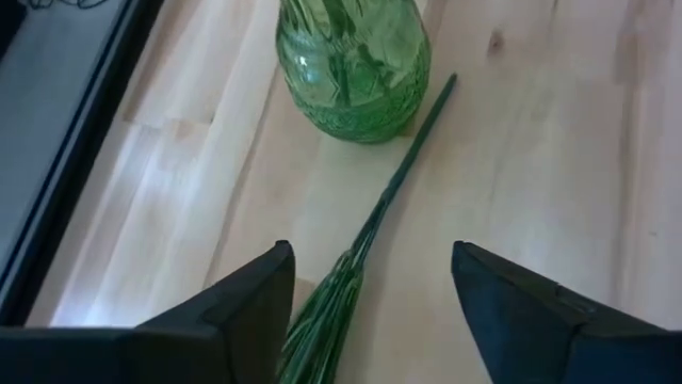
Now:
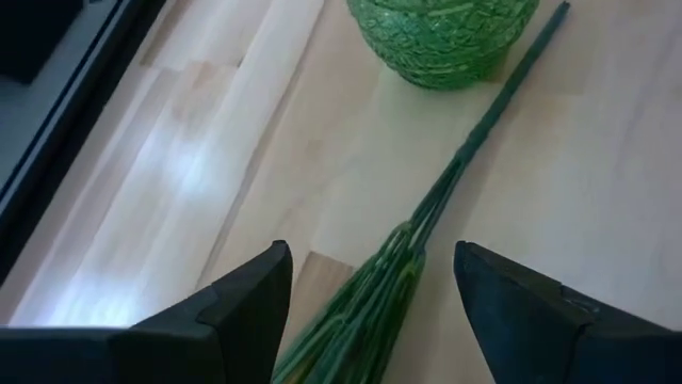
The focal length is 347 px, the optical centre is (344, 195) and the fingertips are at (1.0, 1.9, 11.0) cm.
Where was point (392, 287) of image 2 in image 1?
[341, 297]
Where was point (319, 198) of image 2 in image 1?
[285, 233]
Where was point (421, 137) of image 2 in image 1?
[356, 182]
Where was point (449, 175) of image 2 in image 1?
[377, 211]
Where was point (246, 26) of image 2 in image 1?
[213, 87]
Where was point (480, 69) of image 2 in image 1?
[395, 130]
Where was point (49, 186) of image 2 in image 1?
[60, 225]
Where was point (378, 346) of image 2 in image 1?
[335, 338]
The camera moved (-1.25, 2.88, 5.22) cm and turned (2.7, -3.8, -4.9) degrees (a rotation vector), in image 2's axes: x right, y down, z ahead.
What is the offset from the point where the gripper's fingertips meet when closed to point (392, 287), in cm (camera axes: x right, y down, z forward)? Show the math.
Same point in image 1: (341, 297)
Lens distortion: small
Without the rotation = (341, 297) rotated by (-2.7, 3.8, 4.9) degrees = (355, 315)
Parallax in x = 355 - 392 = -37 px
Pixels from centre = 355 - 344 = 11 px
Depth = (focal length * move right - pixels from centre * move ahead) / parallax = (347 * (-1.25) - 11 * 5.22) / (-37) = (-433.75 - 57.42) / (-37) = -491.17 / (-37) = 13.3 cm
Right of the camera = (x - centre x) * depth / focal length = (392 - 344) * 13.3 / 347 = 1.8 cm
Down from the camera = (y - centre y) * depth / focal length = (287 - 195) * 13.3 / 347 = 3.5 cm
Offset = (right, down, depth) - fingertips = (1.8, 3.5, 13.3) - (1.0, 1.9, 11.0) = (0.8, 1.6, 2.3) cm
Between the fingers? no
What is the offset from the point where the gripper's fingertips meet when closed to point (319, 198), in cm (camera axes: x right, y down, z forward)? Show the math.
Same point in image 1: (285, 233)
Lens distortion: small
Without the rotation = (285, 233) rotated by (-2.7, 3.8, 4.9) degrees = (304, 245)
Parallax in y = 245 - 198 = 47 px
Pixels from centre = 245 - 195 = 50 px
Depth = (focal length * move down - pixels from centre * move ahead) / parallax = (347 * 2.88 - 50 * 5.22) / 47 = (999.36 - 261) / 47 = 738.36 / 47 = 15.7 cm
Right of the camera = (x - centre x) * depth / focal length = (319 - 344) * 15.7 / 347 = -1.1 cm
Down from the camera = (y - centre y) * depth / focal length = (198 - 195) * 15.7 / 347 = 0.1 cm
Offset = (right, down, depth) - fingertips = (-1.1, 0.1, 15.7) - (1.0, 1.9, 11.0) = (-2.1, -1.8, 4.7) cm
Between the fingers? no
